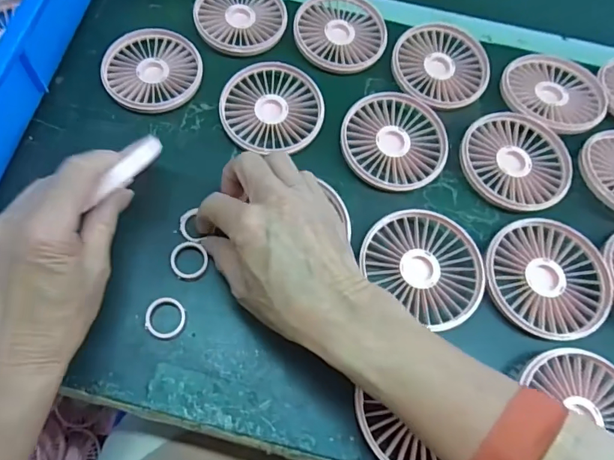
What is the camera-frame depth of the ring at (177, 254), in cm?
34.5
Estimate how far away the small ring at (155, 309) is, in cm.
32.5
